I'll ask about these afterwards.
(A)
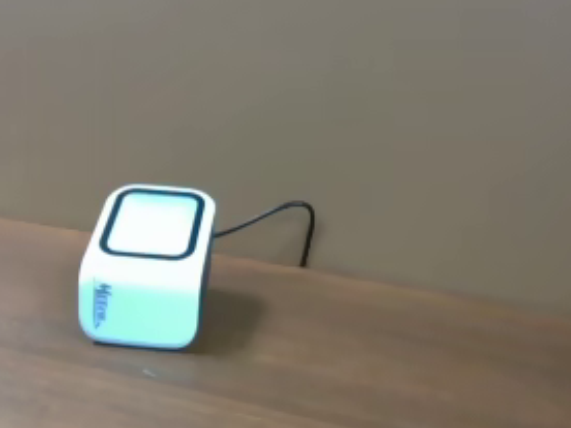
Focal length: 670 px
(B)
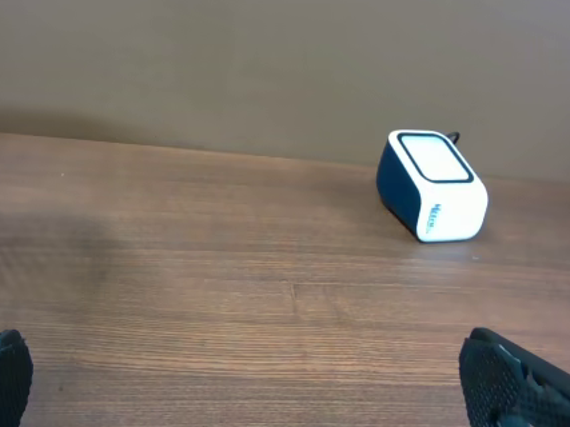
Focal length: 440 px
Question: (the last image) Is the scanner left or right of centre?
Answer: Right.

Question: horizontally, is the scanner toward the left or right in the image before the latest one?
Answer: Left.

